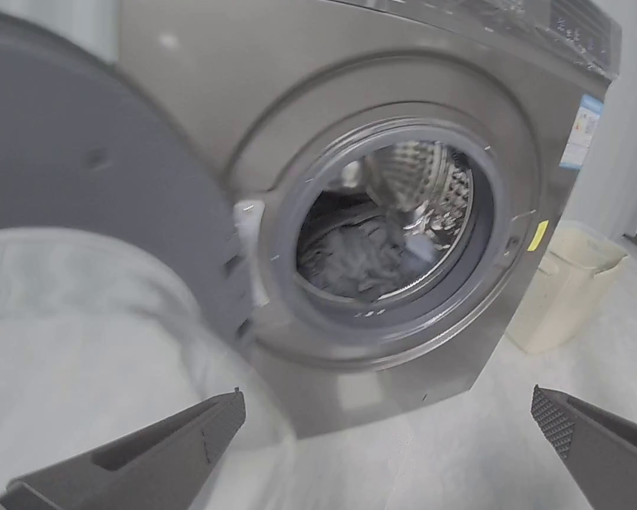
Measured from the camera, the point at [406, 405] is 24.0 inches away.
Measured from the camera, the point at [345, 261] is 21.0 inches away.
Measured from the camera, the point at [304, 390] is 18.8 inches away.
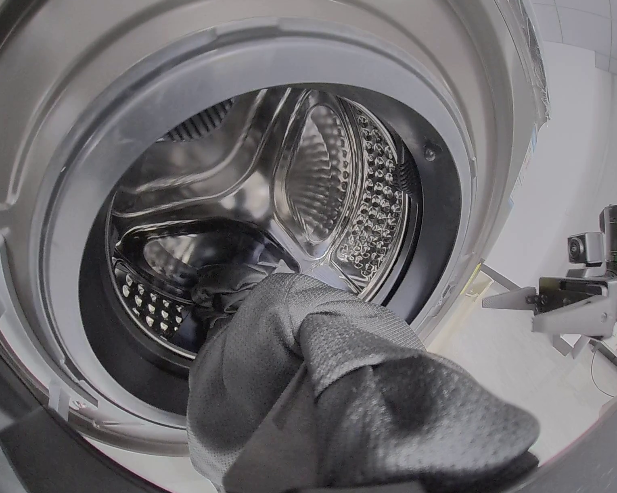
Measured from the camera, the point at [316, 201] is 17.9 inches away.
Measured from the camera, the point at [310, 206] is 17.7 inches away.
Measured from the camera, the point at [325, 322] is 2.6 inches away.
